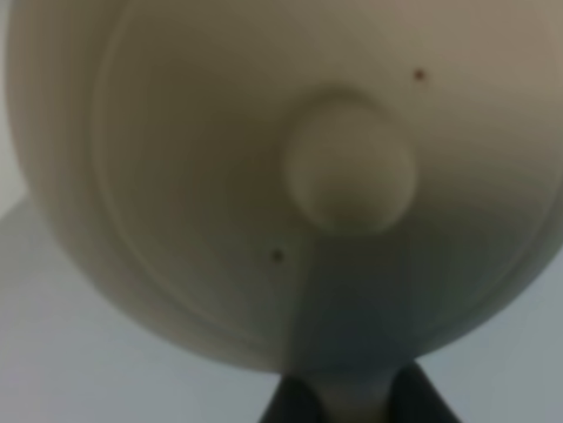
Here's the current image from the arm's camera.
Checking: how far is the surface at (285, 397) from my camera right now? About 10.3 centimetres
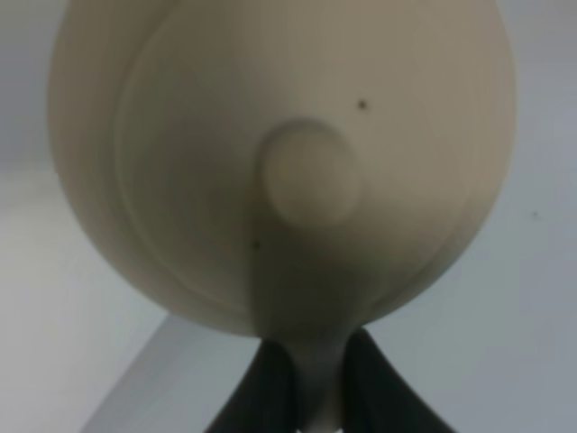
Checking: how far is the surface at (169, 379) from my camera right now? About 38.4 centimetres
